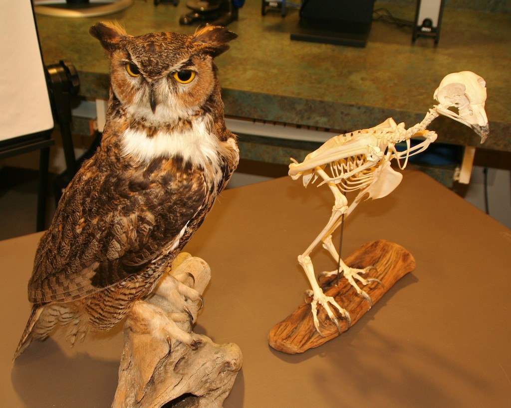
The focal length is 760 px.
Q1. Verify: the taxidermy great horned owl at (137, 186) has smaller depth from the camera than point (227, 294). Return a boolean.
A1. true

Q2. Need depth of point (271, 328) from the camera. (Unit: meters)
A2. 1.232 meters from the camera.

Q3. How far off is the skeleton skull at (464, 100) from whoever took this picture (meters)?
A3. The skeleton skull at (464, 100) sits about 1.057 meters away.

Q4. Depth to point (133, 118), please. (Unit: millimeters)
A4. Its depth is about 1018 millimeters.

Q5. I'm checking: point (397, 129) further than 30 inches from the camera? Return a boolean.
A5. true

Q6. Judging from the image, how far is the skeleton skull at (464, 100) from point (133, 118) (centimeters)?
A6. approx 45.9 centimeters

